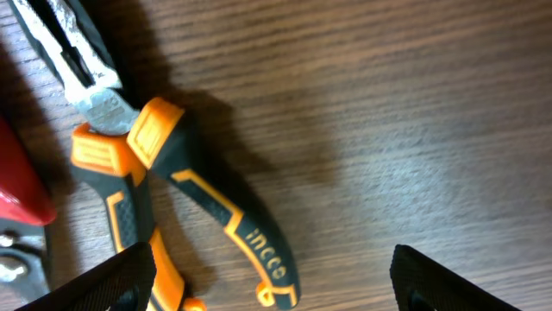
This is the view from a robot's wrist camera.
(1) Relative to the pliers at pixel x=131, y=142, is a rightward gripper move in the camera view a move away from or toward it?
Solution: Away from.
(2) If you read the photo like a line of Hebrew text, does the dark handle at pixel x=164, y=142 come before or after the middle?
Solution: After.
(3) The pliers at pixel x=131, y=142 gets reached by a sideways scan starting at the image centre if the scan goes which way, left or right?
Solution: Left.
